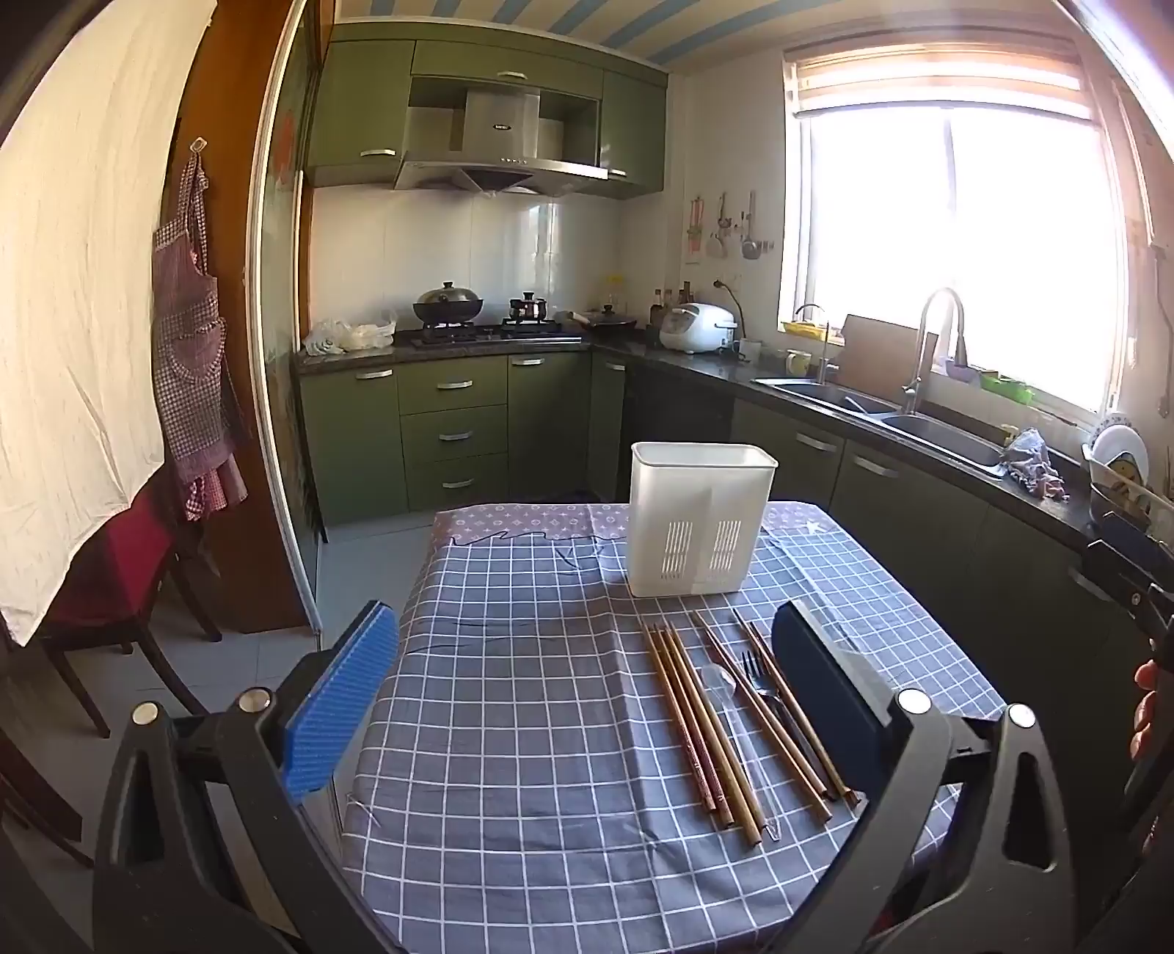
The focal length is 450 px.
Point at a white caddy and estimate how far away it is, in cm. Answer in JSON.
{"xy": [701, 522], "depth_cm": 43.9}
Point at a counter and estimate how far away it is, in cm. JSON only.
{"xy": [514, 734], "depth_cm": 30.6}
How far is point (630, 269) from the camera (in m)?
2.335
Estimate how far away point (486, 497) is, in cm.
205.1
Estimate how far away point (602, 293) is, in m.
2.442
